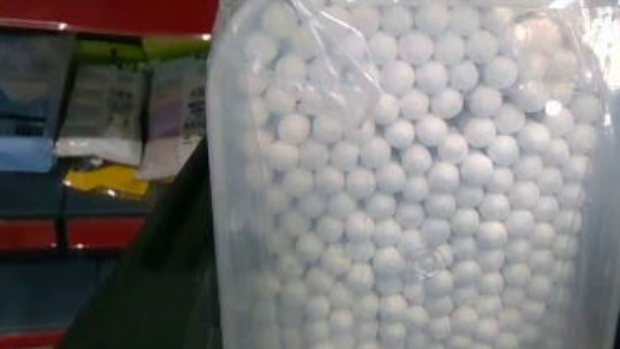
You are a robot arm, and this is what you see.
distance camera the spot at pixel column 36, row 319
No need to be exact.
About 99 centimetres.

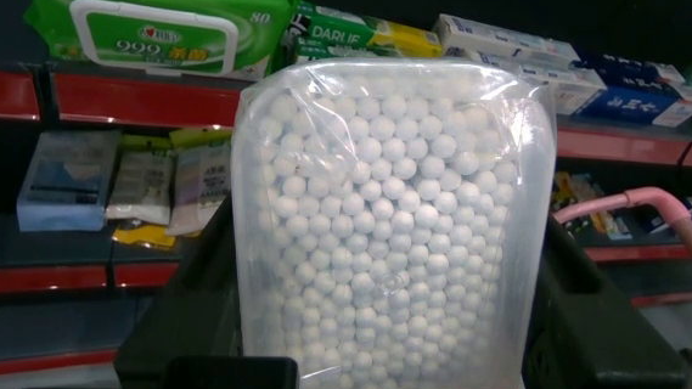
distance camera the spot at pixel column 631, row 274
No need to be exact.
About 142 centimetres.

